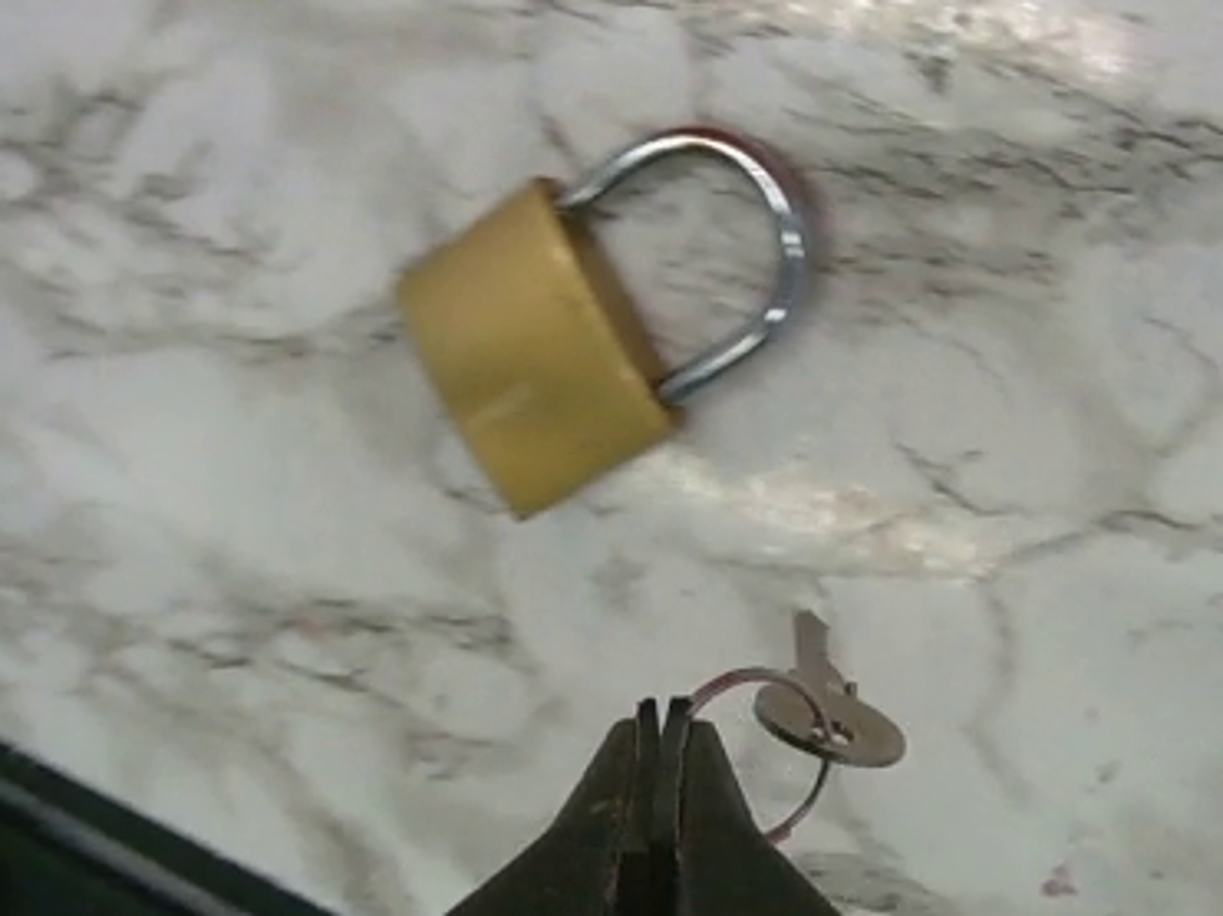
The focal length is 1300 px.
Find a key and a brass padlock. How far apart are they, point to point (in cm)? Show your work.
Key: pixel (862, 736), depth ≈ 31.4 cm
Brass padlock: pixel (532, 341), depth ≈ 30.1 cm
Gap in the image plane ≈ 12.2 cm
Depth gap = 31.4 - 30.1 = 1.3 cm
Distance = √(gap in the image plane² + depth gap²) = √(12.2² + 1.3²) = 12.3 cm
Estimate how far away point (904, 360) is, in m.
0.29
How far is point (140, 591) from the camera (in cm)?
39.9
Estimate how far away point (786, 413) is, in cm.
30.0
